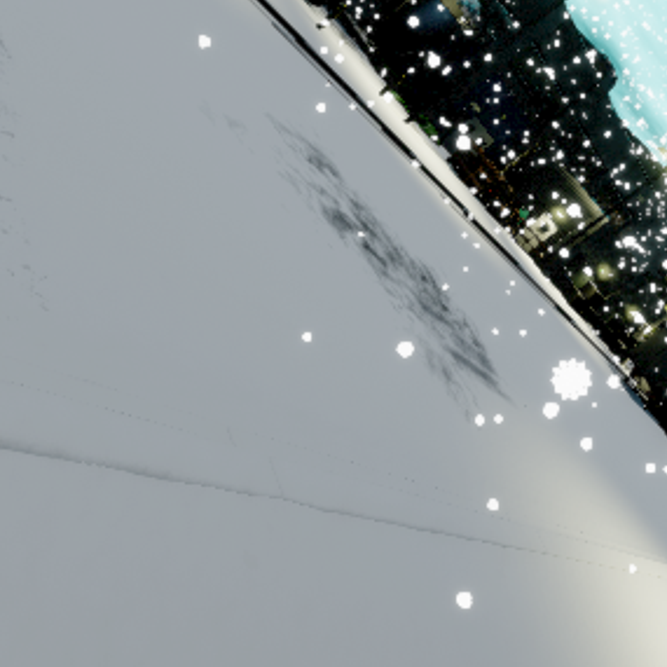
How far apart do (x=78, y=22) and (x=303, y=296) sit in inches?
147

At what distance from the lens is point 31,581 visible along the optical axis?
336cm

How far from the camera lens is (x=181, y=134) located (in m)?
8.72

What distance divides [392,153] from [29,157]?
1783cm

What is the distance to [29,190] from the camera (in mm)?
5601

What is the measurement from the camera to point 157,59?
32.0 ft

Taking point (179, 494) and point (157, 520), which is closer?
point (157, 520)

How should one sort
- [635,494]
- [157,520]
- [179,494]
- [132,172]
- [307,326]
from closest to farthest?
1. [157,520]
2. [179,494]
3. [132,172]
4. [307,326]
5. [635,494]

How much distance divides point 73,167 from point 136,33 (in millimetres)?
4204

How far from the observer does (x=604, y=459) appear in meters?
19.0

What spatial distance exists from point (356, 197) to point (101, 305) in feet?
30.9

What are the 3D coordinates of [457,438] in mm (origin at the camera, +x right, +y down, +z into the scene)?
(1680, 1349, 9906)

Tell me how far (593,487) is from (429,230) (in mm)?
7622

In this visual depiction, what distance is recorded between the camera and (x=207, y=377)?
591 cm

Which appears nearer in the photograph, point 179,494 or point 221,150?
point 179,494

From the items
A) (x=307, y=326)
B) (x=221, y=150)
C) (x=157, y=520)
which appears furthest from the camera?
(x=221, y=150)

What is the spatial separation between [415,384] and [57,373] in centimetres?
596

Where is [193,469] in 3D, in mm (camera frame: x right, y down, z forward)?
(-716, 719, 4531)

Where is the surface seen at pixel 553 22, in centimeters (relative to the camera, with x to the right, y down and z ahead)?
(1196, -1709, 3794)

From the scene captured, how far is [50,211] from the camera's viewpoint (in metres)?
5.66

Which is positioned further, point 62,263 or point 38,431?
point 62,263

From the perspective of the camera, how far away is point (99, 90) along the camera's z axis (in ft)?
25.2

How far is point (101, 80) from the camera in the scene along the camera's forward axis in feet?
25.9
